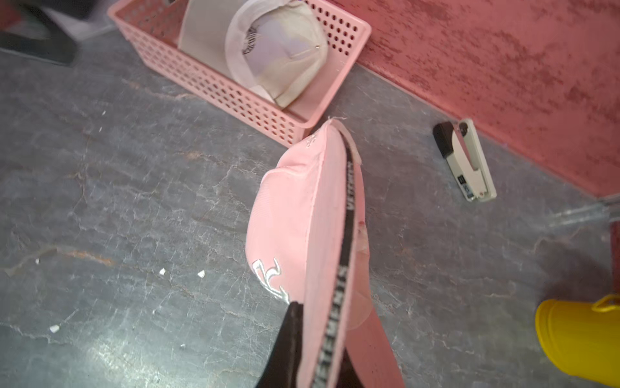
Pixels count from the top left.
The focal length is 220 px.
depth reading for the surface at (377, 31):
43 cm
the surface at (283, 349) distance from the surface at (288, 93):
35 cm
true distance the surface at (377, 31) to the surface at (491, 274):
46 cm
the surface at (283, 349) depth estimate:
7 cm
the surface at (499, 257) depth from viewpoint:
36 cm
